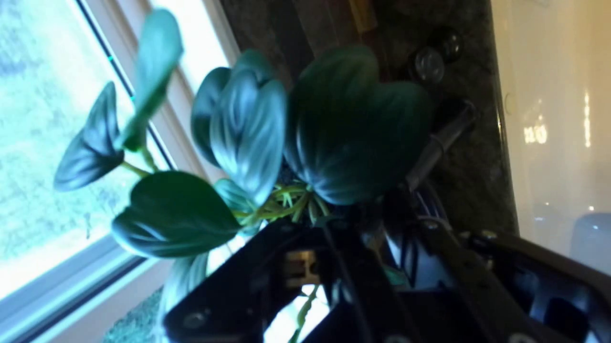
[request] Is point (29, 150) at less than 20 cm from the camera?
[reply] No.
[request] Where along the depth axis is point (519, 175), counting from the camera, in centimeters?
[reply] Approximately 51.6 cm.
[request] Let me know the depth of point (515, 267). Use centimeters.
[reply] Approximately 10.8 cm.
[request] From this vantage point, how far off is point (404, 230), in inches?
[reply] Approximately 5.2 in.
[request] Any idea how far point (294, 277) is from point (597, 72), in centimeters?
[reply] Approximately 64.5 cm.
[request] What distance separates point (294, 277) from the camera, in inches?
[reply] Approximately 4.6 in.
